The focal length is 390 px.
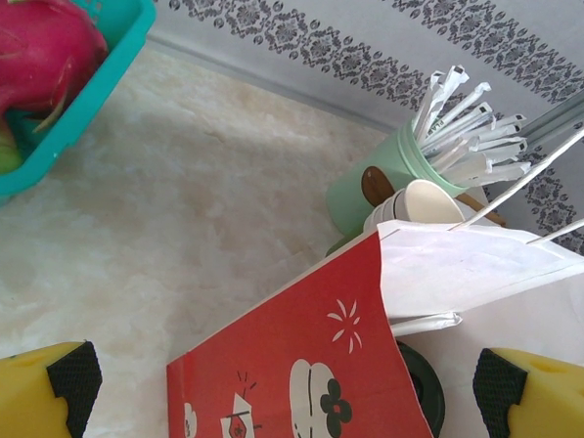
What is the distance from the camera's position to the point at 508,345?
0.969 feet

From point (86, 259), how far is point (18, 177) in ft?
0.385

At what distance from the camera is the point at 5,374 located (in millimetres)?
72

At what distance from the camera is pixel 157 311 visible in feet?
1.135

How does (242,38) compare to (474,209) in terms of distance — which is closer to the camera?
(242,38)

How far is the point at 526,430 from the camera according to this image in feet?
0.252

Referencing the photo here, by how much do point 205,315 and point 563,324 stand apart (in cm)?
29.1

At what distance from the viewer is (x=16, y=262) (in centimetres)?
30.3

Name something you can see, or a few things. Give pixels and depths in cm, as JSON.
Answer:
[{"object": "coffee", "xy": [425, 389], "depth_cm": 30.6}]

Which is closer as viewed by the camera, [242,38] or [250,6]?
[250,6]

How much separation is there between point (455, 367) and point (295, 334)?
21.4 cm

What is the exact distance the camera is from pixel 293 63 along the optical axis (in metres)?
0.589

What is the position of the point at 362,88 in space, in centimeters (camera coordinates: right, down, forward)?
(11.9, -22.0, 65.4)

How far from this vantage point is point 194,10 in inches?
19.42

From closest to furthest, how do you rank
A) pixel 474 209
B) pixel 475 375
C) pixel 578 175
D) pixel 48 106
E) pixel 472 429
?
pixel 475 375, pixel 472 429, pixel 48 106, pixel 474 209, pixel 578 175

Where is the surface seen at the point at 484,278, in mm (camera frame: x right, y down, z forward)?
(131, 40, 263)

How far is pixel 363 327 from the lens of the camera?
144mm

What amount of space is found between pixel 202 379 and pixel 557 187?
796 mm
